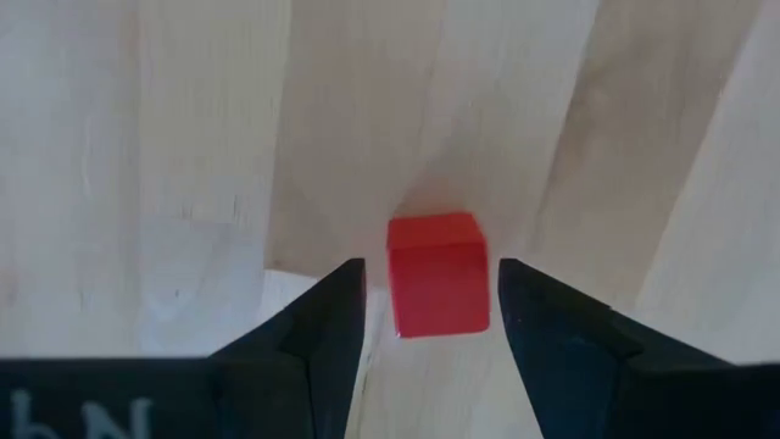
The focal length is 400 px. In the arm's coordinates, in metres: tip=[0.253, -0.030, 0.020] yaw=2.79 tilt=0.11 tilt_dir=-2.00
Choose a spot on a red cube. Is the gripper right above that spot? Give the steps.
Red cube: pixel (438, 274)
Going straight down, the gripper lands at: (424, 272)
Gap right in the picture: about 0.004 m
Gap up in the picture: about -0.001 m
Picture right, in the arm's axes = (cos(yaw), sin(yaw)) = (cos(2.79), sin(2.79)) = (-0.939, 0.344)
Picture up, in the arm's axes = (-sin(yaw), cos(yaw)) = (-0.344, -0.939)
Move = gap right * picture right + gap up * picture up = 0.004 * (-0.939, 0.344) + (-0.001) * (-0.344, -0.939) = (-0.003, 0.002) m
Goal = tip + move = (0.253, -0.030) + (-0.003, 0.002) = (0.250, -0.028) m
Distance to move = sqrt((-0.003)^2 + 0.002^2) = 0.004 m
Lined up (within 0.02 m)? 0.004 < 0.02, so yes
